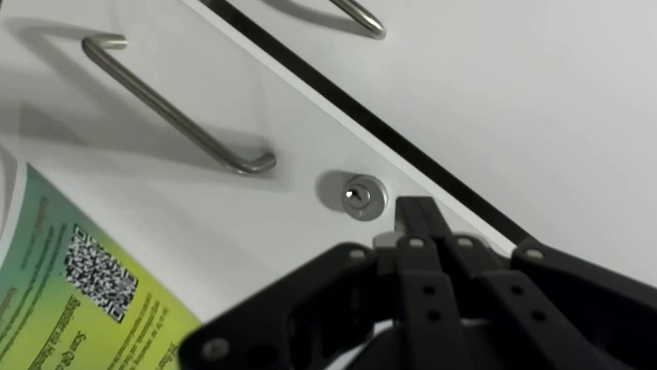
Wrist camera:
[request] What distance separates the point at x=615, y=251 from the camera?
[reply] ~22.3 centimetres
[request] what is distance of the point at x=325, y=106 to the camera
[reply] ~24.8 centimetres
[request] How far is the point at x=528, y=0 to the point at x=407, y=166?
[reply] ~10.4 centimetres
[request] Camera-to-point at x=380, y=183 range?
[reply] ~24.4 centimetres
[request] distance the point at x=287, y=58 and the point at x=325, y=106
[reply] ~3.7 centimetres
